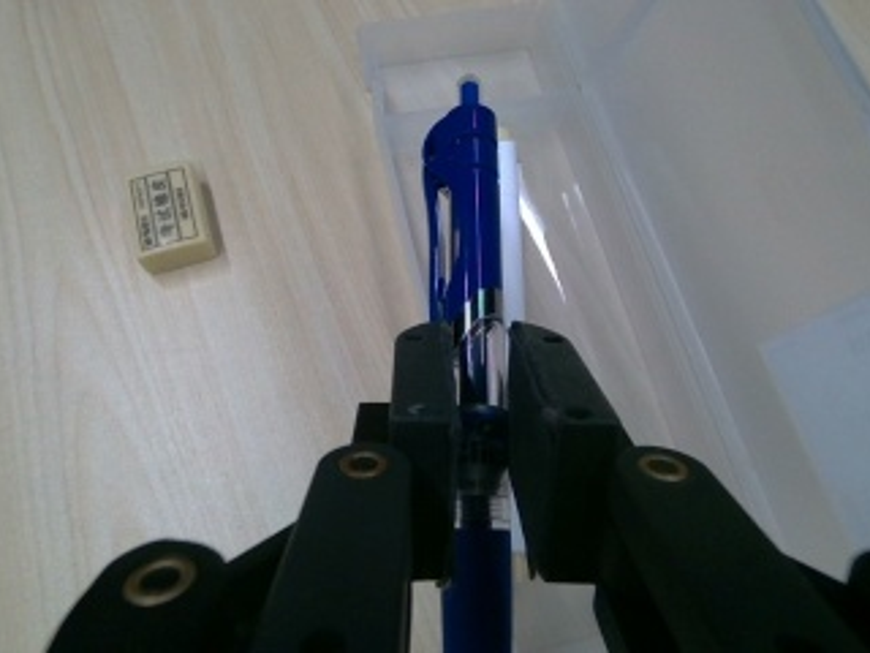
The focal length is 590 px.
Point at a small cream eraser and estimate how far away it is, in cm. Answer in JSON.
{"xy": [167, 202], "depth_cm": 18.9}
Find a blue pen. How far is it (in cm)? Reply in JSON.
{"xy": [460, 145], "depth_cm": 10.4}
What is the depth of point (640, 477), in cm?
6.4
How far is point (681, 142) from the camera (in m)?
0.172
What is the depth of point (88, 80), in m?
0.220
